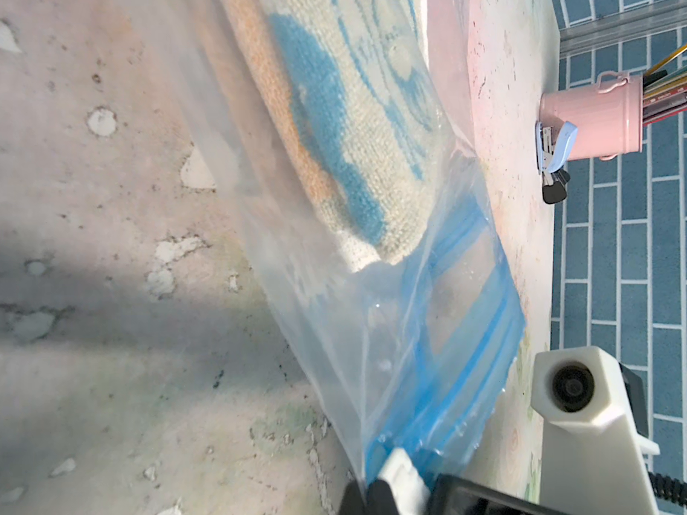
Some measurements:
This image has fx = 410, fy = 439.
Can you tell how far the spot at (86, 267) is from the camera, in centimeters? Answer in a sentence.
The distance from the camera to the spot at (86, 267) is 10.1 cm.

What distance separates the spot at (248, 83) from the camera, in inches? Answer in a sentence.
The camera is separated from the spot at (248, 83) by 4.8 in.

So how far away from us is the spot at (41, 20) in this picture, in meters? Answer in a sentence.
The distance from the camera to the spot at (41, 20) is 0.093 m.

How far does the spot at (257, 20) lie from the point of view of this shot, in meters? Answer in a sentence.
The depth of the spot at (257, 20) is 0.115 m.

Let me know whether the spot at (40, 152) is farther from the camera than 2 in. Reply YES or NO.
YES

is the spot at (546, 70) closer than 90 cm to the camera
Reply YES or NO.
YES

